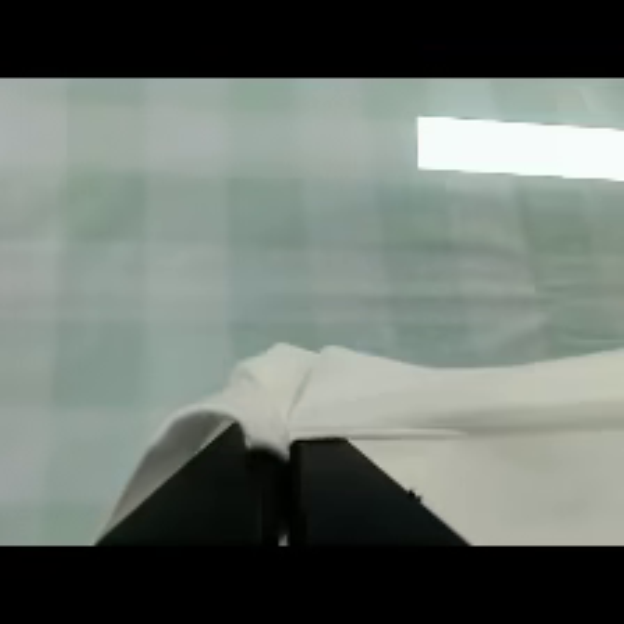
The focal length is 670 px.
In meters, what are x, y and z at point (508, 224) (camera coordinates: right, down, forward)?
(0.117, -0.053, 0.359)

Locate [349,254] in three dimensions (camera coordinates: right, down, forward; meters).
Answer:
(0.030, -0.034, 0.339)

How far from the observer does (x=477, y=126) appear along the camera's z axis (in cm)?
38.0

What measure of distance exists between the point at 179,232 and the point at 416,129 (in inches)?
5.78

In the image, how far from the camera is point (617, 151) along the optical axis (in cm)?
38.6

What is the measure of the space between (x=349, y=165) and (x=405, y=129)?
4.2 centimetres

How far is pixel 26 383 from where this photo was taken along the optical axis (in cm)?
29.4

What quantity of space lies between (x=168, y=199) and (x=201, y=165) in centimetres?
2.7

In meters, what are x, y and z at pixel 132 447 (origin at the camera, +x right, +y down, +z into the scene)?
(-0.069, 0.054, 0.290)

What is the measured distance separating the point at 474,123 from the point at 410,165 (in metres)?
0.051

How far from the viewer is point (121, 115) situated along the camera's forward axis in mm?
352

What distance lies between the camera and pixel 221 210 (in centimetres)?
34.0

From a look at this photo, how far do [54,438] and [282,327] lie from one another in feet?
0.371

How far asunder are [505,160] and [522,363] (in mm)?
122

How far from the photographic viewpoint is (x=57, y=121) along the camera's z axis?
346mm

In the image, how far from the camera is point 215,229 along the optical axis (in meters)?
0.335

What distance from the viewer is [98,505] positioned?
0.916 ft

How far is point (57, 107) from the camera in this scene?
349 mm
